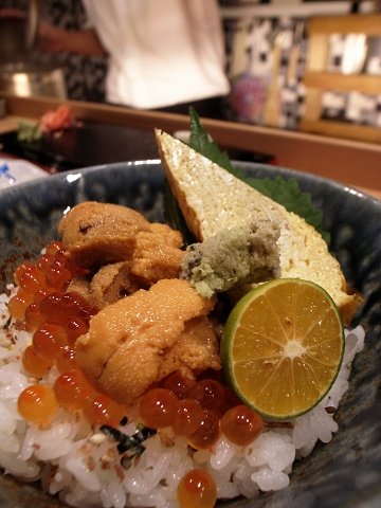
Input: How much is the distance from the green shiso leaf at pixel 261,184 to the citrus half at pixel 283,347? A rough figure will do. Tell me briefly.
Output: ~0.08m
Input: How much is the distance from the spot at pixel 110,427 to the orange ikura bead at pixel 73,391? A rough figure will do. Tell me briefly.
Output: ~0.01m
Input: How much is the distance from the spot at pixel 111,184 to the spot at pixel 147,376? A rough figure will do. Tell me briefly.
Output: ~0.10m
